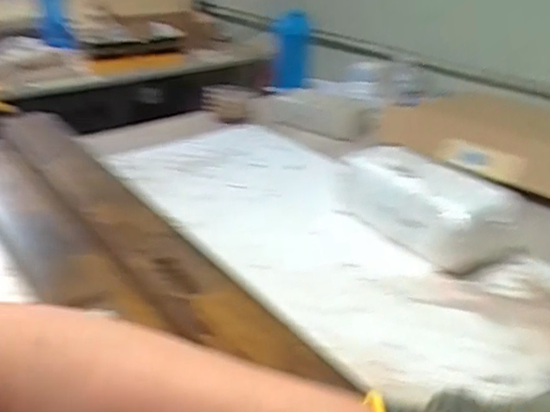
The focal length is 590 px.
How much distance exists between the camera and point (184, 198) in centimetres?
104.3

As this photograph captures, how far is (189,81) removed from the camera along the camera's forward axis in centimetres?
218.0

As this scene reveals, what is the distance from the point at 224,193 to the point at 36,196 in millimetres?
315

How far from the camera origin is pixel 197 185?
109.1 cm

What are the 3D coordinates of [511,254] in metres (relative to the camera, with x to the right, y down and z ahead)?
(0.330, 0.068, 0.823)

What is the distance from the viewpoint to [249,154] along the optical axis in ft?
3.998

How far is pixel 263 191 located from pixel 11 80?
1.169m

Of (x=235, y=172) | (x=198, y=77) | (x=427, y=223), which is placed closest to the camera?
(x=427, y=223)

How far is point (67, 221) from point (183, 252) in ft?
0.852

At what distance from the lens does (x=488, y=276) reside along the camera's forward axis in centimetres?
79.4

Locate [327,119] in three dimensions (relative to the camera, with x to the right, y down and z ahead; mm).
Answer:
(124, -205, 1391)

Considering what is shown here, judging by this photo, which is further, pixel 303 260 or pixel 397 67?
pixel 397 67

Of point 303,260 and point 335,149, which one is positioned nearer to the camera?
point 303,260

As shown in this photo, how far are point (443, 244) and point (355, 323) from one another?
0.525 feet

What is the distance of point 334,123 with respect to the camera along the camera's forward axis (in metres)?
1.398

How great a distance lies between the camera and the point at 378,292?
2.486 ft

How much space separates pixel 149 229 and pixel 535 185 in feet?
2.155

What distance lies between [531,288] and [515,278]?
25 mm

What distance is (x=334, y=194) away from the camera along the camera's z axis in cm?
99.3

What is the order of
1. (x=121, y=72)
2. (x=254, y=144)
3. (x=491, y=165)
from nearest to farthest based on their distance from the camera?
(x=491, y=165) < (x=254, y=144) < (x=121, y=72)

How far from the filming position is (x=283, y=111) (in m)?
1.370

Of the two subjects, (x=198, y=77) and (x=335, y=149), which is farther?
(x=198, y=77)

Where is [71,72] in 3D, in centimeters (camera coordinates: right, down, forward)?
(-68.2, -44.8, 198.7)
